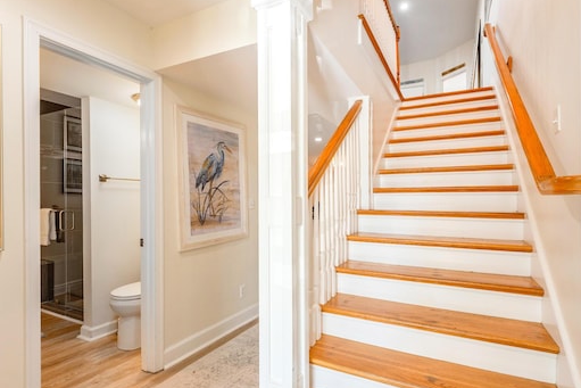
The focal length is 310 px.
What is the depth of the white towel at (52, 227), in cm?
297.1
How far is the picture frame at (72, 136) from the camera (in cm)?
307.9
